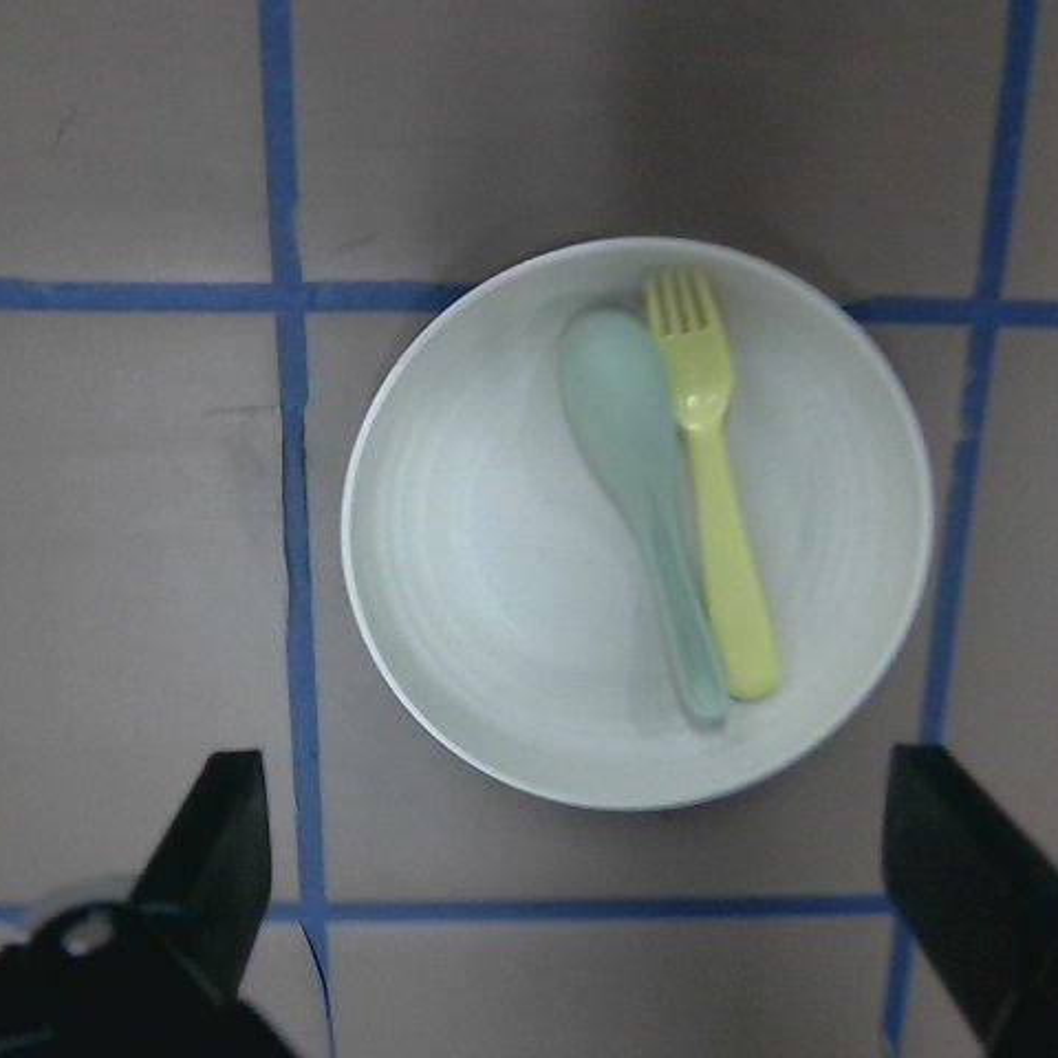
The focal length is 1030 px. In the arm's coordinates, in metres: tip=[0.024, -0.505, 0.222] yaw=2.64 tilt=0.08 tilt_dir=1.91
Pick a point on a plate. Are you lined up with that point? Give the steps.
Plate: pixel (494, 574)
Where the gripper would land: (509, 481)
Gap right in the picture ≈ -0.006 m
Gap up in the picture ≈ -0.034 m
Picture right, in the arm's axes = (cos(yaw), sin(yaw)) = (cos(2.64), sin(2.64)) = (-0.877, 0.481)
Picture up, in the arm's axes = (-sin(yaw), cos(yaw)) = (-0.481, -0.877)
Move = gap right × picture right + gap up × picture up = -0.006 × (-0.877, 0.481) + (-0.034) × (-0.481, -0.877) = (0.022, 0.027) m
Target = tip + move = (0.024, -0.505) + (0.022, 0.027) = (0.046, -0.478) m
Length of the move = √(0.022² + 0.027²) = 0.035 m
Lined up (within 0.02 m)? 0.035 ≥ 0.02, so no
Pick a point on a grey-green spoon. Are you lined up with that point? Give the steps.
Grey-green spoon: pixel (618, 397)
Where the gripper would land: (509, 481)
Gap right in the picture ≈ 0.036 m
Gap up in the picture ≈ 0.029 m
Picture right, in the arm's axes = (cos(yaw), sin(yaw)) = (cos(2.64), sin(2.64)) = (-0.877, 0.481)
Picture up, in the arm's axes = (-sin(yaw), cos(yaw)) = (-0.481, -0.877)
Move = gap right × picture right + gap up × picture up = 0.036 × (-0.877, 0.481) + 0.029 × (-0.481, -0.877) = (-0.046, -0.008) m
Target = tip + move = (0.024, -0.505) + (-0.046, -0.008) = (-0.022, -0.513) m
Length of the move = √((-0.046)² + (-0.008)²) = 0.047 m
Lined up (within 0.02 m)? 0.047 ≥ 0.02, so no
